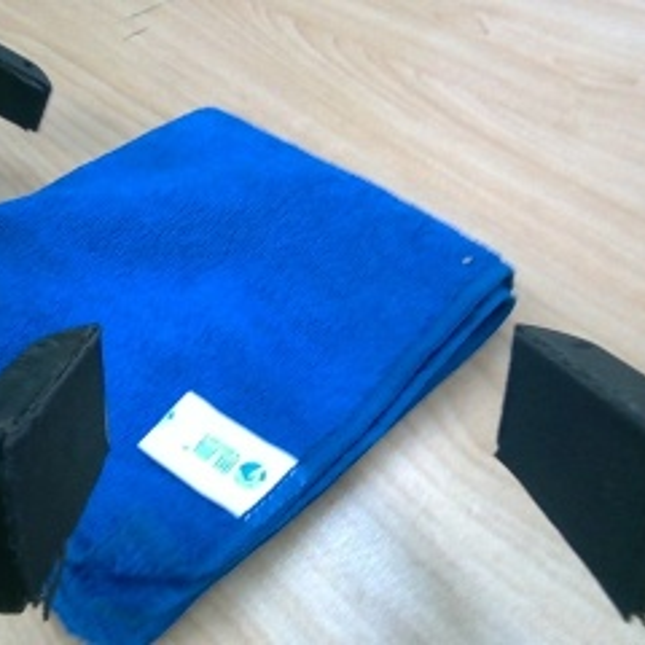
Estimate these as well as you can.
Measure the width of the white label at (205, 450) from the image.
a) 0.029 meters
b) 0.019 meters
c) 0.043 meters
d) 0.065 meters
b) 0.019 meters

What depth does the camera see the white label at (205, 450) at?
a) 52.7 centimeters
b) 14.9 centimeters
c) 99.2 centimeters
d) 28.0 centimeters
b) 14.9 centimeters

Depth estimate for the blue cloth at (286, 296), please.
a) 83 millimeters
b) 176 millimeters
b) 176 millimeters

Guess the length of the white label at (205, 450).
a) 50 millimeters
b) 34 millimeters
b) 34 millimeters

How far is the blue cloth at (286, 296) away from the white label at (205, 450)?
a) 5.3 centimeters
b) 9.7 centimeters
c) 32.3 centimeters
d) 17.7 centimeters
a) 5.3 centimeters

